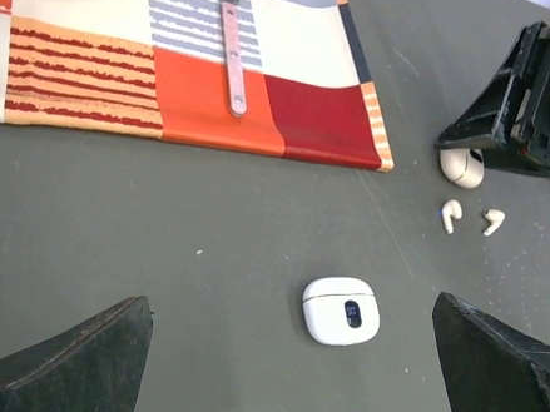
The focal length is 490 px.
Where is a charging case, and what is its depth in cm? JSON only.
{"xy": [340, 307], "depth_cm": 31.7}
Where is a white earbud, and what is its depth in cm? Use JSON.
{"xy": [451, 209], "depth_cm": 43.6}
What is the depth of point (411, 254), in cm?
40.1
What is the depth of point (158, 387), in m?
0.27
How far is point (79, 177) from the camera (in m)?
0.30
